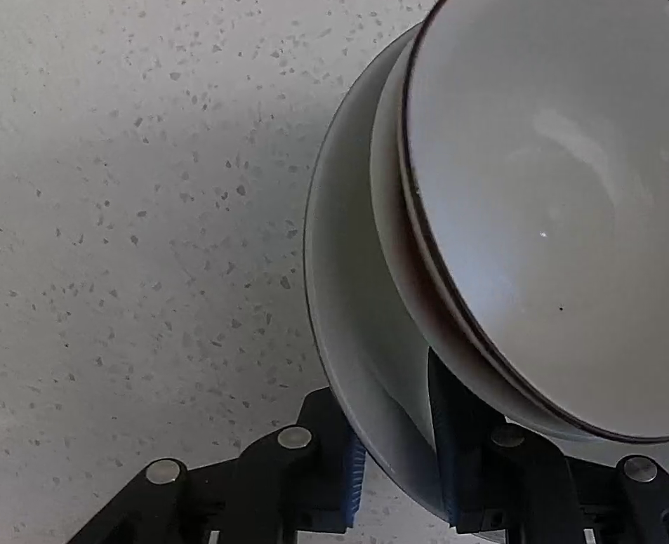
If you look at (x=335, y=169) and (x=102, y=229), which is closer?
(x=335, y=169)

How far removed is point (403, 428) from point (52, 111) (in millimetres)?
185

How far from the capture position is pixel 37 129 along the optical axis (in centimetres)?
15.1

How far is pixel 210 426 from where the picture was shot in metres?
0.151

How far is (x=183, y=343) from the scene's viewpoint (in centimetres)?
15.3

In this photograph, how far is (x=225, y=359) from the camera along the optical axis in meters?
0.153

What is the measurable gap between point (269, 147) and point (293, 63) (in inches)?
1.51

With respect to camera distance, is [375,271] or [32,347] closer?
[375,271]

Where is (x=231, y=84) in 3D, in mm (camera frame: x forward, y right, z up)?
(161, -44, 74)

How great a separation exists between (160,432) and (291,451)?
0.311 feet

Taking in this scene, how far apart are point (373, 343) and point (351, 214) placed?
0.098 feet

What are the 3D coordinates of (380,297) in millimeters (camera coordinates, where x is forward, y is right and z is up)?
(100, 11, -6)

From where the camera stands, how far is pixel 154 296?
15.3cm

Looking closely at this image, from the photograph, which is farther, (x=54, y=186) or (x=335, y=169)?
(x=54, y=186)

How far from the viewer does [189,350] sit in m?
0.152

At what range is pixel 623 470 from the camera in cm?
6.1

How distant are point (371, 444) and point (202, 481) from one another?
38 mm

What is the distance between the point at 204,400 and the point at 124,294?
4.9 cm

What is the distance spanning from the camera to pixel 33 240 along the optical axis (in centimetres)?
14.9

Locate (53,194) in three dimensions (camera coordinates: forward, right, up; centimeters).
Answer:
(15.1, -11.8, 3.0)

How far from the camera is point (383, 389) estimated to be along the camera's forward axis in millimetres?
97
